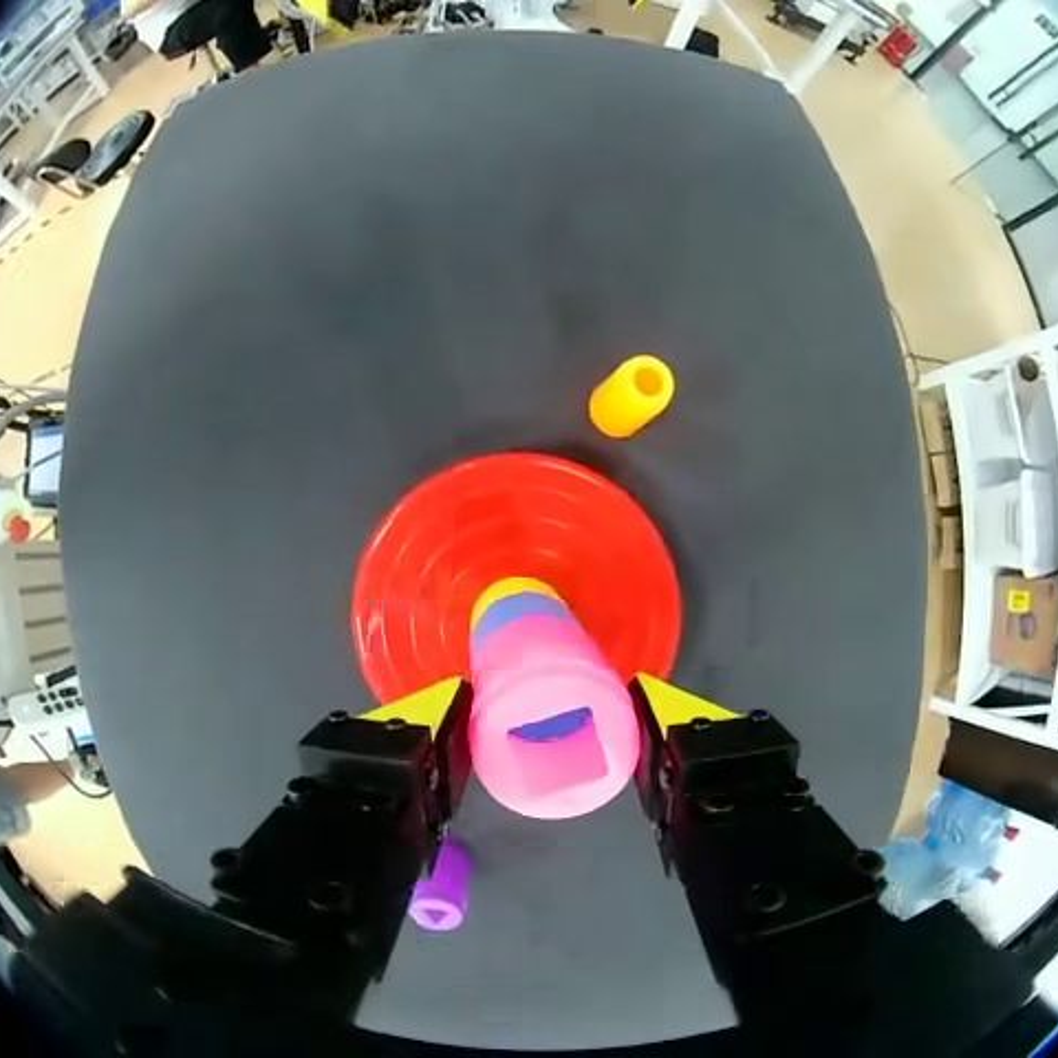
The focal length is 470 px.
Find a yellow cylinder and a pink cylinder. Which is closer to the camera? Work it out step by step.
Yellow cylinder: at (629, 397), depth ~ 20.7 cm
Pink cylinder: at (541, 759), depth ~ 8.5 cm
Depths: 8.5 < 20.7
Closer: pink cylinder
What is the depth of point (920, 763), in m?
1.162
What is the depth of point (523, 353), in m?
0.250
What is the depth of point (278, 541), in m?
0.224
